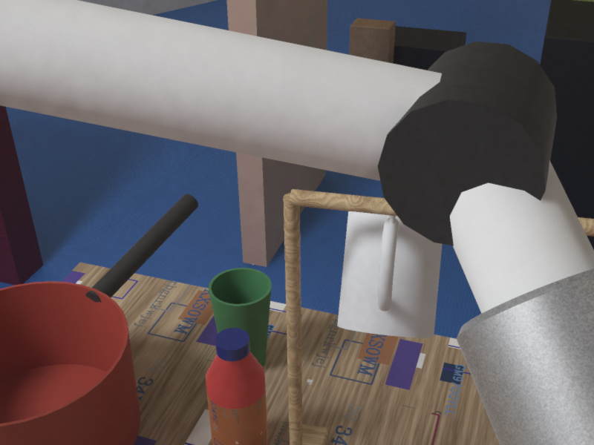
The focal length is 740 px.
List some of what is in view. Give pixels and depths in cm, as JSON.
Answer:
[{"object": "bottle", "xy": [236, 392], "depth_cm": 65.1}, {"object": "mug", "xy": [408, 279], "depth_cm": 52.4}, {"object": "cup", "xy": [243, 314], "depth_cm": 76.0}]

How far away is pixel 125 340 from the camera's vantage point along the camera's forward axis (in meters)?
0.694

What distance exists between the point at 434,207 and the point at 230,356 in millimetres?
390

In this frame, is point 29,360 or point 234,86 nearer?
point 234,86

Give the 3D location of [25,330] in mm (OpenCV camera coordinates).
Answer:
(-292, 116, 796)

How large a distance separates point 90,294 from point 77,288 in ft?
0.058

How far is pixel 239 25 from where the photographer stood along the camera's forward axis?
70.76 inches

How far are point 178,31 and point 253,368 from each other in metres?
0.425

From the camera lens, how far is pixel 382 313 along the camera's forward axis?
522 millimetres

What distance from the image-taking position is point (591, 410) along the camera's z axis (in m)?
0.237

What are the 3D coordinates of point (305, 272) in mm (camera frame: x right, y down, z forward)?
(25, 145, 2145)

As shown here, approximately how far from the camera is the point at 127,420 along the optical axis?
71.0 cm

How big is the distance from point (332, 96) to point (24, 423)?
46.0 centimetres

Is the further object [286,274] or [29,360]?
[29,360]

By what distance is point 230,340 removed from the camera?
25.54 inches

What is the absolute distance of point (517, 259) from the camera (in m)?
0.266

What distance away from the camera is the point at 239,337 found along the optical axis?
65.2cm

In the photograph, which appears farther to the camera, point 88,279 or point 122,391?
point 88,279
